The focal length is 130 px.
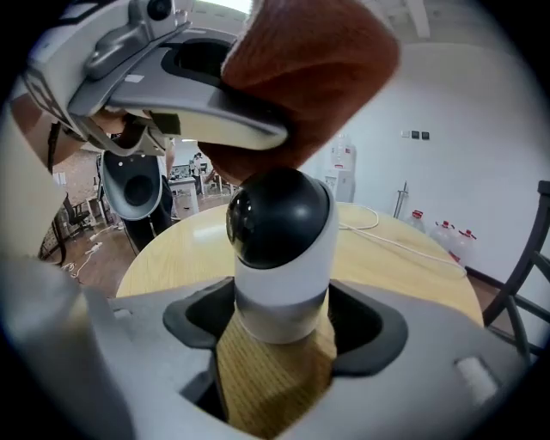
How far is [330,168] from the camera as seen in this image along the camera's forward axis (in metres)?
1.497

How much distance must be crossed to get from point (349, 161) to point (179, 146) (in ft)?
15.703

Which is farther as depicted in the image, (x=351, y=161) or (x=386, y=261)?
(x=351, y=161)

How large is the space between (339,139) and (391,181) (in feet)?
2.530

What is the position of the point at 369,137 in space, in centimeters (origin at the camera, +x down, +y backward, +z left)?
(-94.8, -118.5, -106.8)

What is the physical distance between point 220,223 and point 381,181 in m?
1.697

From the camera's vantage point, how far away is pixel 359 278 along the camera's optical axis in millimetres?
114

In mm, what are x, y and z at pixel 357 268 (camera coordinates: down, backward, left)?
(56, -128, -89)

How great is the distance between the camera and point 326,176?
5.189 feet

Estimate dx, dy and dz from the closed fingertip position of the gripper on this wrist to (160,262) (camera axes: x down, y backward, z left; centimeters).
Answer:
(0.7, -2.9, 15.2)

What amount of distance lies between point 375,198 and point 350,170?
46.0 cm

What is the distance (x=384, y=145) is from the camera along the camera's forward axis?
1.092 m

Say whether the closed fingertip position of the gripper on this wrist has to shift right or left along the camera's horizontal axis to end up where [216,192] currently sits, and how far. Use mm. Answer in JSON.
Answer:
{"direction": "left", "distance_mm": 1866}

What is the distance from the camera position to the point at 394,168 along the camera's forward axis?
1.080 metres

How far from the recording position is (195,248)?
0.564 feet

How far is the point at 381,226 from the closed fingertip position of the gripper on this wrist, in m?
0.256

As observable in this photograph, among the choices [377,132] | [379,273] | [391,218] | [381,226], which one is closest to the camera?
[379,273]

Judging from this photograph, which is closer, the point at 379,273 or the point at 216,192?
the point at 379,273

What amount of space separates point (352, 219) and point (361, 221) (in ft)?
0.063

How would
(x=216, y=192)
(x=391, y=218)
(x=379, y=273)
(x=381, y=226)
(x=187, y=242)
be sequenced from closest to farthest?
(x=379, y=273) → (x=187, y=242) → (x=381, y=226) → (x=391, y=218) → (x=216, y=192)

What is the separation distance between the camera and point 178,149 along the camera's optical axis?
10.882 feet

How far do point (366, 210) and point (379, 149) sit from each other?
4.680ft

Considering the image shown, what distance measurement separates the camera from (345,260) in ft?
0.463

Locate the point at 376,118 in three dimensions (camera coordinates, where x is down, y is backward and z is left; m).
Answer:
(-1.131, -1.036, -1.112)

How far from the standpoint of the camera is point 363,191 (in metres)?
1.452

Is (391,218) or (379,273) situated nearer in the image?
(379,273)
